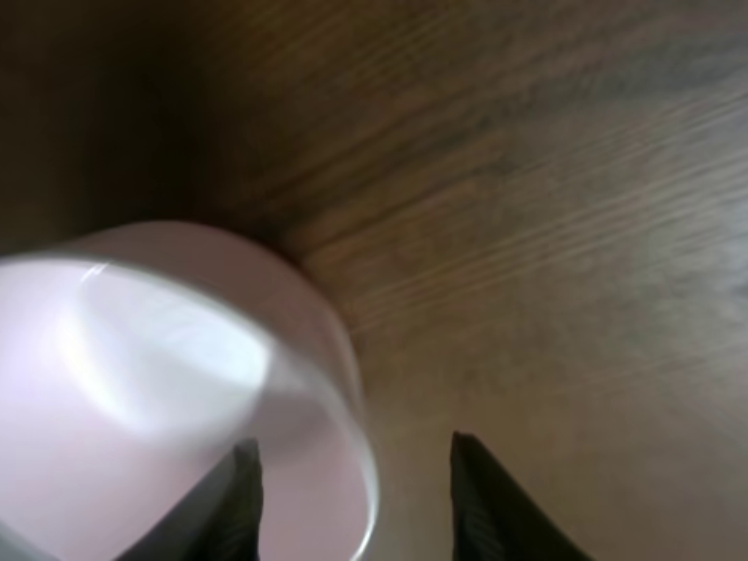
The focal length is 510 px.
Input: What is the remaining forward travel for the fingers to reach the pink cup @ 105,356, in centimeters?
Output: Roughly 6.4 cm ahead of the tips.
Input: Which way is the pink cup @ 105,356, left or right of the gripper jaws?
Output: The pink cup @ 105,356? left.
